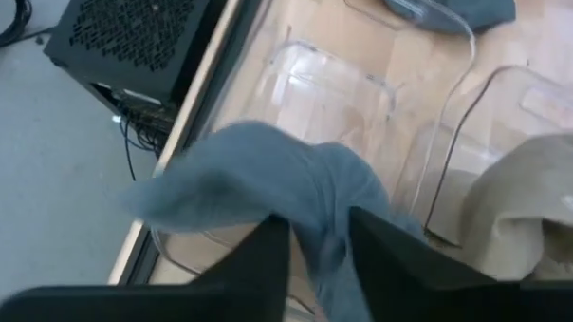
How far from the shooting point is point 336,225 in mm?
111

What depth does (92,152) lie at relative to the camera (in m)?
1.061

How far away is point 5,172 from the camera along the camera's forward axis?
1.004 metres

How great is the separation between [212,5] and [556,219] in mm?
643

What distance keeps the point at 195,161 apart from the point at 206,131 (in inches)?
7.11

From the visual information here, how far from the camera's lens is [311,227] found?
10.8 centimetres

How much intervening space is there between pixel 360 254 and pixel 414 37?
0.346 m

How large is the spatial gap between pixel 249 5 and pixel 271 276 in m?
0.318

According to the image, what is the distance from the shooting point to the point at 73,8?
57.5 centimetres

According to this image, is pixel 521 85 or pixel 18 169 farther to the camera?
pixel 18 169

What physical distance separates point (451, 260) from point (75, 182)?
122.4cm

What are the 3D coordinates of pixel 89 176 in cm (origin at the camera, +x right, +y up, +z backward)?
(-67.5, -5.2, -104.5)

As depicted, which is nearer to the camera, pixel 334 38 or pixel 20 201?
pixel 334 38

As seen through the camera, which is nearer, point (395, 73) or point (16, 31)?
point (395, 73)

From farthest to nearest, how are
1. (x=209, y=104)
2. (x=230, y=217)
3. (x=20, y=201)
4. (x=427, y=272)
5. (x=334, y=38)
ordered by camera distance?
(x=20, y=201) > (x=334, y=38) > (x=209, y=104) > (x=230, y=217) > (x=427, y=272)

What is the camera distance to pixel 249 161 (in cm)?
11.3

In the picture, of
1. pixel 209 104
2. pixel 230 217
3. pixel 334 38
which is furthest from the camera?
pixel 334 38

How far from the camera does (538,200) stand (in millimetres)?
140

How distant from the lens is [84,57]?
1.850ft

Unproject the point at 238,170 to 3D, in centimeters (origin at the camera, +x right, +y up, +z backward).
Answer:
(-1.7, -0.3, -11.1)

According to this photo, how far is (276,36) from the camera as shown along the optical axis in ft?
1.088

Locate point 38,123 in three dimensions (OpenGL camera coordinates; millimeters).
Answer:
(-851, 127, -1044)

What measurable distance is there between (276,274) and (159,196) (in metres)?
0.073
